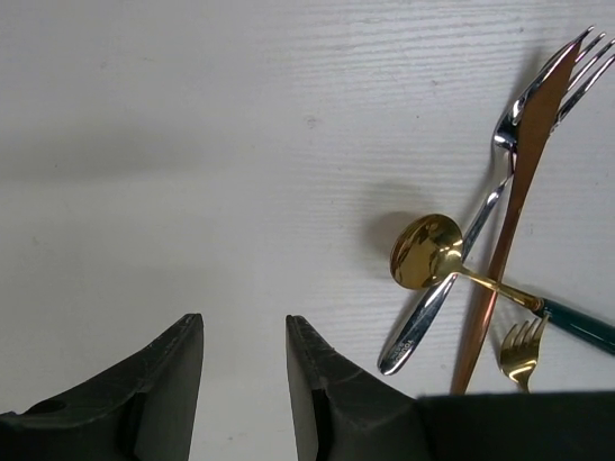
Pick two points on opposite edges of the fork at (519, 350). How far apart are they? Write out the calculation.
True span ≈ 2.2 cm
Endpoints: (502, 346), (538, 355)
Span in the image = √((538 − 502)² + (355 − 346)²) = 37 px
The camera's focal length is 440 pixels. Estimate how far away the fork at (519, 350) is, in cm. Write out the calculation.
Distance = focal length × true span ÷ span in the image = 440 × 2.2 ÷ 37 = 26.2 cm
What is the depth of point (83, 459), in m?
0.054
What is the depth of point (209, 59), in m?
0.201
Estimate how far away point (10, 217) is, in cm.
22.4
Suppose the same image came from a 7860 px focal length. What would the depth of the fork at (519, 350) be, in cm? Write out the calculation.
Distance = focal length × true span ÷ span in the image = 7860 × 2.2 ÷ 37 = 467.4 cm
